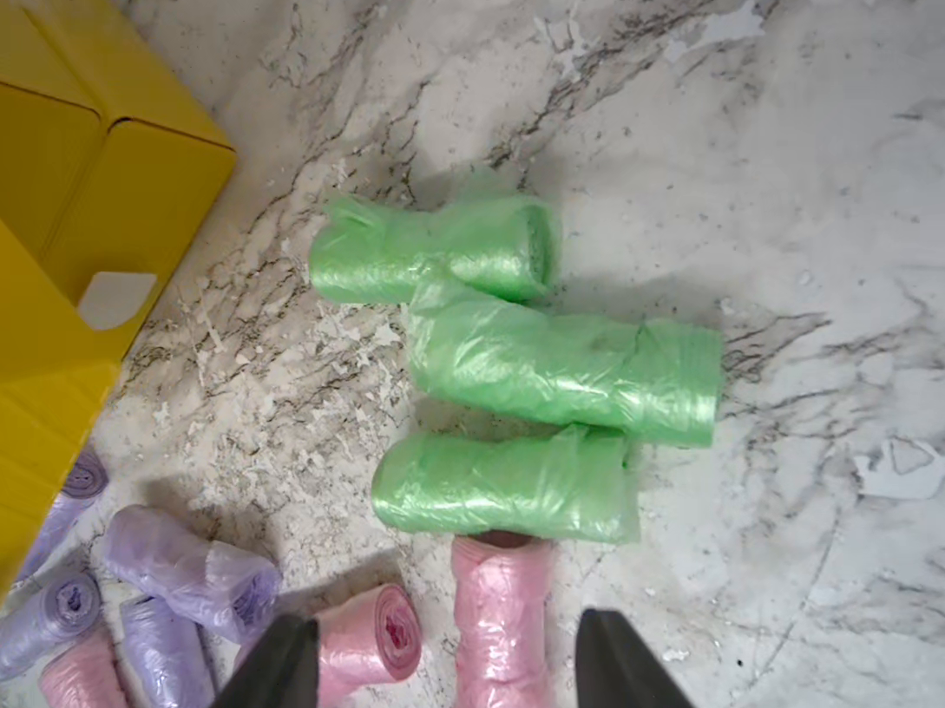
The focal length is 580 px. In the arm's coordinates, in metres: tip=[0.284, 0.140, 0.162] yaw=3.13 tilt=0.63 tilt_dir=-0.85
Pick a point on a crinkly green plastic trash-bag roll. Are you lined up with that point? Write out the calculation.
Crinkly green plastic trash-bag roll: at (505, 357)
Spot straight below the gripper: (585, 471)
Gap right in the picture ≈ -0.029 m
Gap up in the picture ≈ 0.037 m
Picture right, in the arm's axes = (cos(yaw), sin(yaw)) = (cos(3.13), sin(3.13)) = (-1.000, 0.012)
Picture up, in the arm's axes = (-sin(yaw), cos(yaw)) = (-0.012, -1.000)
Move = gap right × picture right + gap up × picture up = -0.029 × (-1.000, 0.012) + 0.037 × (-0.012, -1.000) = (0.029, -0.037) m
Target = tip + move = (0.284, 0.140) + (0.029, -0.037) = (0.313, 0.103) m
Length of the move = √(0.029² + (-0.037)²) = 0.047 m
Lined up (within 0.02 m)? 0.047 ≥ 0.02, so no
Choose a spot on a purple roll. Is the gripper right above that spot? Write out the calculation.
Purple roll: at (215, 581)
Spot straight below the gripper: (585, 471)
Gap right in the picture ≈ -0.179 m
Gap up in the picture ≈ -0.072 m
Picture right, in the arm's axes = (cos(yaw), sin(yaw)) = (cos(3.13), sin(3.13)) = (-1.000, 0.012)
Picture up, in the arm's axes = (-sin(yaw), cos(yaw)) = (-0.012, -1.000)
Move = gap right × picture right + gap up × picture up = -0.179 × (-1.000, 0.012) + (-0.072) × (-0.012, -1.000) = (0.180, 0.070) m
Target = tip + move = (0.284, 0.140) + (0.180, 0.070) = (0.464, 0.210) m
Length of the move = √(0.180² + 0.070²) = 0.193 m
Lined up (within 0.02 m)? 0.193 ≥ 0.02, so no
